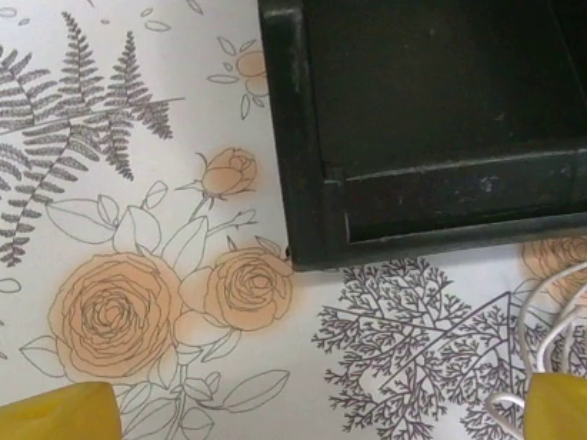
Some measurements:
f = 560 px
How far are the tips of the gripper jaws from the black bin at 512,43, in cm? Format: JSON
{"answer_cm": 16.1}
